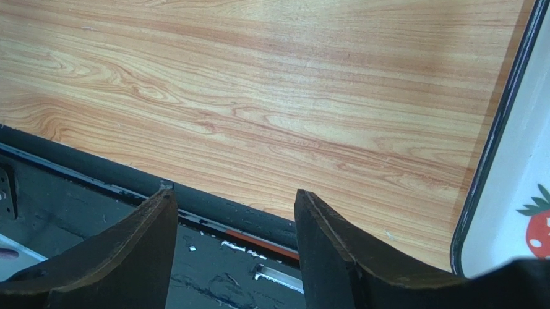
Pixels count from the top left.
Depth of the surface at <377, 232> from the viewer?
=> Roughly 0.278 m.
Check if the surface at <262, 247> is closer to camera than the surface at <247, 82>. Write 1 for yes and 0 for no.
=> 0
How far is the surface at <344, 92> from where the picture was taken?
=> I'd estimate 0.254 m.
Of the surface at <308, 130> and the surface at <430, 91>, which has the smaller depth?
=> It looks like the surface at <430, 91> is nearer.
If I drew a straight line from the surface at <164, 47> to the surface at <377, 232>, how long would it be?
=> That's roughly 0.204 m.
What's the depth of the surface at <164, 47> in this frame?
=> I'd estimate 0.295 m.
